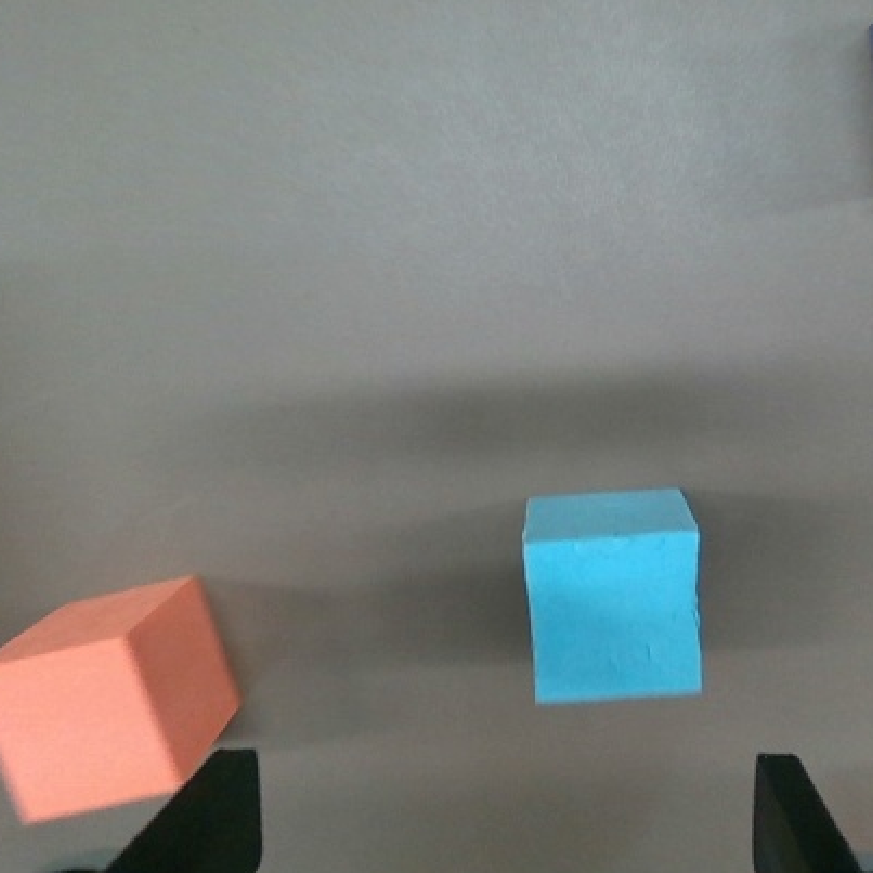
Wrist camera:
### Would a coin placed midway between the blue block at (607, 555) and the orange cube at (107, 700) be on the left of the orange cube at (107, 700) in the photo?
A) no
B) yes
A

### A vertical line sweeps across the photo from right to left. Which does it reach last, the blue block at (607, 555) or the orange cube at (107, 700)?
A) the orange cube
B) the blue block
A

